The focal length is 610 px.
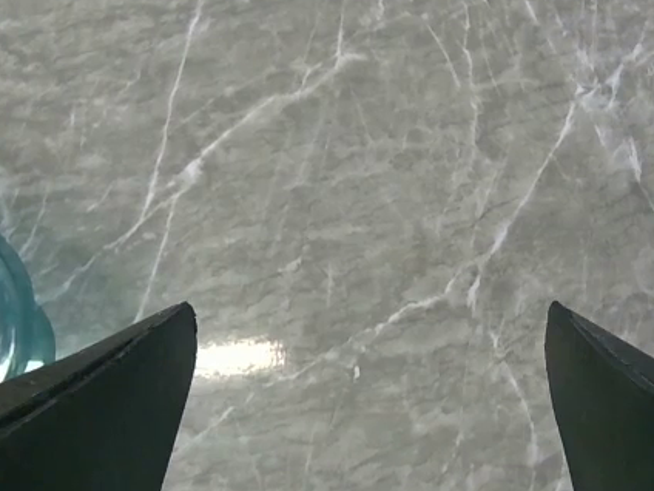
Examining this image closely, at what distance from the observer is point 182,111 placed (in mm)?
460

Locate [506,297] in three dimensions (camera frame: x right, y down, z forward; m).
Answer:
(0.117, 0.034, 0.387)

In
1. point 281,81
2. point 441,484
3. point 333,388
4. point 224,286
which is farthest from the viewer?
point 281,81

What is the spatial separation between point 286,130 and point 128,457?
34.8cm

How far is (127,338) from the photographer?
0.123 meters

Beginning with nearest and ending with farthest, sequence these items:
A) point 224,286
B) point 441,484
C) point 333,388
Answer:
point 441,484 < point 333,388 < point 224,286

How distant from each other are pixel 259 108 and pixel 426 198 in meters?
0.140

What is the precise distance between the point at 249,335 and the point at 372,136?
16.2 cm

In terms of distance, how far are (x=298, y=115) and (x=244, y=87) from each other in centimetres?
4.8

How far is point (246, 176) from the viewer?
0.439 m

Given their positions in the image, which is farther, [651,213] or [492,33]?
[492,33]

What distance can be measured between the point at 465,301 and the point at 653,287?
0.399 feet

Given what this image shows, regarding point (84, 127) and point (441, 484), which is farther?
point (84, 127)

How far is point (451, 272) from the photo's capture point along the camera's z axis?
0.397 meters

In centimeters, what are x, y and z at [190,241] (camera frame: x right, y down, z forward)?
(-9.4, -0.3, 43.3)

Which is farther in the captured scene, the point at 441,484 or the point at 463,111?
the point at 463,111

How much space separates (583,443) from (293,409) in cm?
29.4

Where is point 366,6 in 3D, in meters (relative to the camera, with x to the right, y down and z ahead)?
(0.030, -0.180, 0.458)

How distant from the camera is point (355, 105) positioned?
0.439 meters

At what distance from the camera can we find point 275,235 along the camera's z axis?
1.391 ft

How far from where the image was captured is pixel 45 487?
0.296 feet

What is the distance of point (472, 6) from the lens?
1.454 ft

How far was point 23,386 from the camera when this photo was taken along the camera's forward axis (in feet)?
0.327
